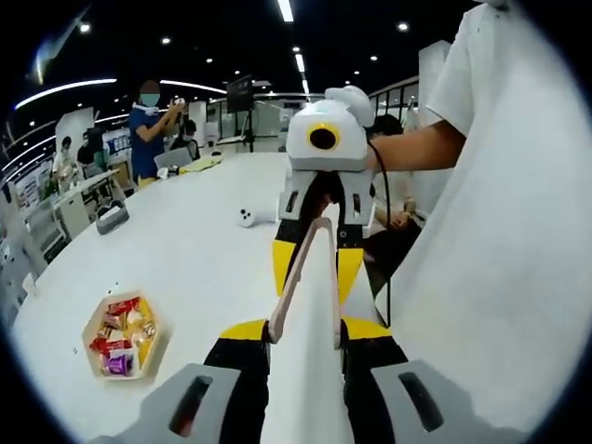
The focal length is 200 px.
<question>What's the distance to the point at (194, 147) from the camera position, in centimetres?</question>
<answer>Around 186.0 centimetres.</answer>
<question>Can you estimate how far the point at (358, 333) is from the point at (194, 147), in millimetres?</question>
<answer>roughly 2296 millimetres</answer>
